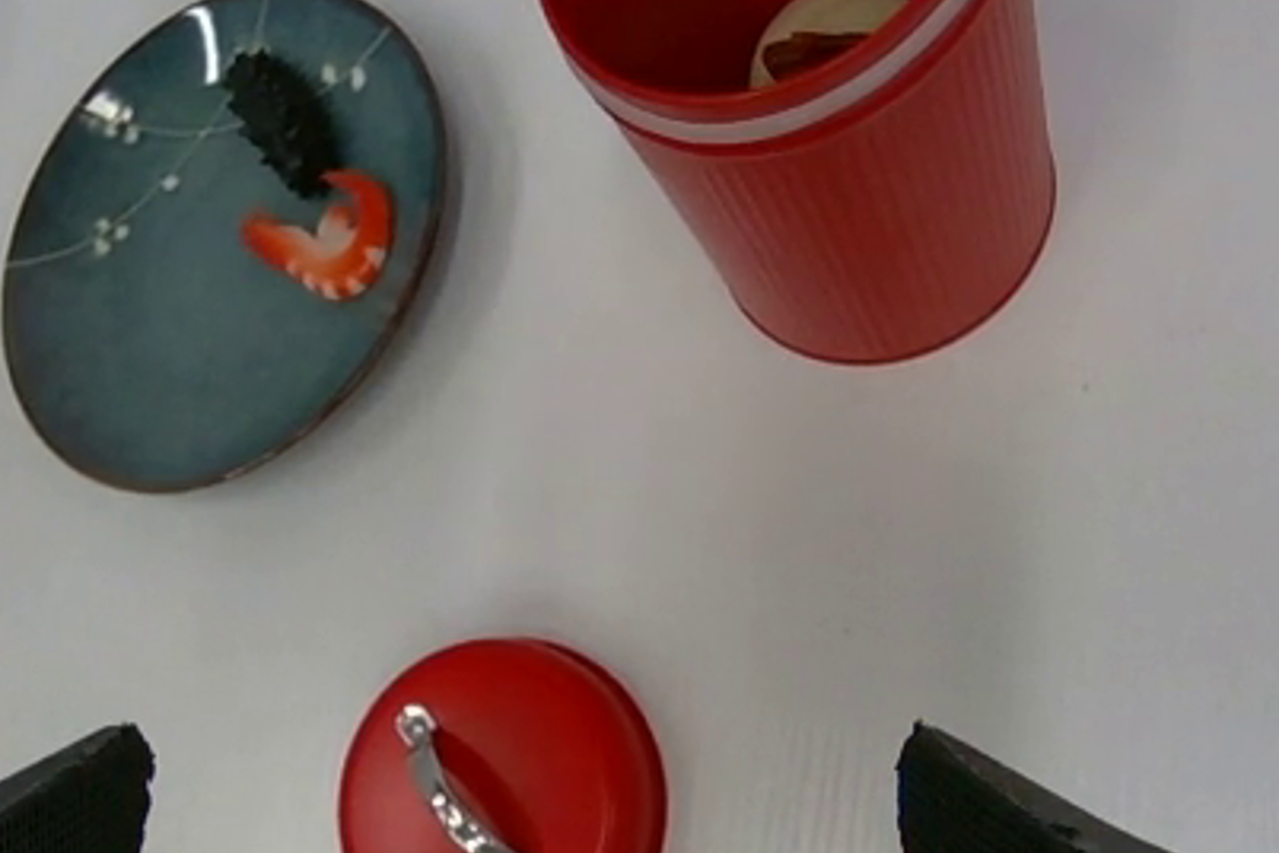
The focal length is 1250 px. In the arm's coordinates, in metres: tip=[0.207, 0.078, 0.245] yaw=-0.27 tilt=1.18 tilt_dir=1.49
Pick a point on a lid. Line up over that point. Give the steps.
Lid: at (504, 771)
Going straight down, the gripper lands at: (858, 840)
Error right in the picture: about -0.103 m
Error up in the picture: about 0.021 m
Picture right, in the arm's axes = (cos(yaw), sin(yaw)) = (cos(-0.27), sin(-0.27)) = (0.964, -0.267)
Picture up, in the arm's axes = (-sin(yaw), cos(yaw)) = (0.267, 0.964)
Move = error right * picture right + error up * picture up = -0.103 * (0.964, -0.267) + 0.021 * (0.267, 0.964) = (-0.094, 0.048) m
Goal = tip + move = (0.207, 0.078) + (-0.094, 0.048) = (0.113, 0.126) m
Length of the move = sqrt((-0.094)^2 + 0.048^2) = 0.106 m
Lined up before moving (within 0.02 m)? 0.106 >= 0.02, so no
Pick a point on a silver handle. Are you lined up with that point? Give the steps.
Silver handle: at (485, 848)
Going straight down, the gripper lands at: (858, 840)
Error right in the picture: about -0.104 m
Error up in the picture: about -0.002 m
Picture right, in the arm's axes = (cos(yaw), sin(yaw)) = (cos(-0.27), sin(-0.27)) = (0.964, -0.267)
Picture up, in the arm's axes = (-sin(yaw), cos(yaw)) = (0.267, 0.964)
Move = error right * picture right + error up * picture up = -0.104 * (0.964, -0.267) + (-0.002) * (0.267, 0.964) = (-0.101, 0.026) m
Goal = tip + move = (0.207, 0.078) + (-0.101, 0.026) = (0.106, 0.104) m
Length of the move = sqrt((-0.101)^2 + 0.026^2) = 0.104 m
Lined up (within 0.02 m)? 0.104 >= 0.02, so no
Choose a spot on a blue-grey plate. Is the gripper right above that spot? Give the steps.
Blue-grey plate: at (202, 310)
Going straight down, the gripper lands at: (858, 840)
Error right in the picture: about -0.244 m
Error up in the picture: about 0.211 m
Picture right, in the arm's axes = (cos(yaw), sin(yaw)) = (cos(-0.27), sin(-0.27)) = (0.964, -0.267)
Picture up, in the arm's axes = (-sin(yaw), cos(yaw)) = (0.267, 0.964)
Move = error right * picture right + error up * picture up = -0.244 * (0.964, -0.267) + 0.211 * (0.267, 0.964) = (-0.179, 0.269) m
Goal = tip + move = (0.207, 0.078) + (-0.179, 0.269) = (0.028, 0.347) m
Length of the move = sqrt((-0.179)^2 + 0.269^2) = 0.323 m
Lined up (within 0.02 m)? 0.323 >= 0.02, so no
